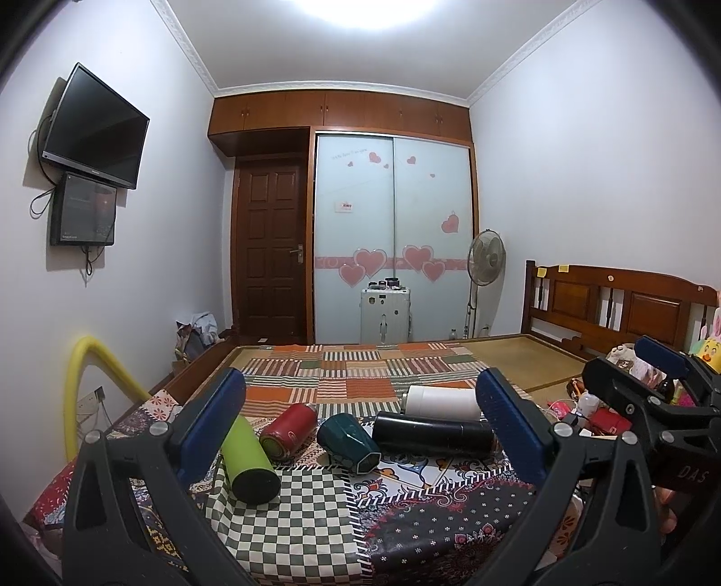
larger camera distance the spot at pixel (x=164, y=185) or the spot at pixel (x=158, y=136): spot at pixel (x=164, y=185)
larger camera distance the spot at pixel (x=174, y=369) or the spot at pixel (x=238, y=173): spot at pixel (x=238, y=173)
larger camera distance the spot at pixel (x=250, y=392) or the spot at pixel (x=485, y=450): spot at pixel (x=250, y=392)
